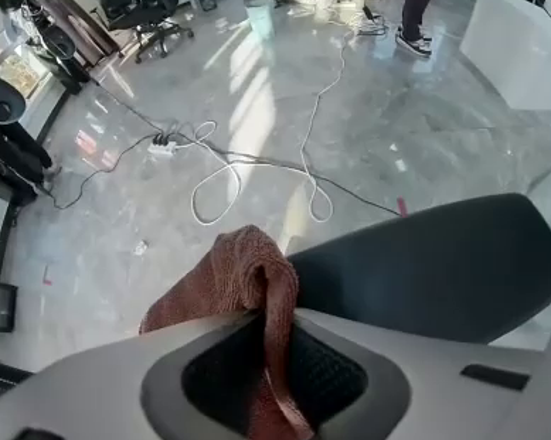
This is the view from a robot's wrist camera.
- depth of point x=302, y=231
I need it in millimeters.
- 890 mm.
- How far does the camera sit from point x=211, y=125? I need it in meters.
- 1.182 m.
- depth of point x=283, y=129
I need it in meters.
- 1.081 m.
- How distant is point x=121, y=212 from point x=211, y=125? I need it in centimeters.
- 76.1 cm.
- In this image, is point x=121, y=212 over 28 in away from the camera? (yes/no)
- Yes.
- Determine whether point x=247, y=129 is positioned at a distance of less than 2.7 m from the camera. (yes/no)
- Yes.
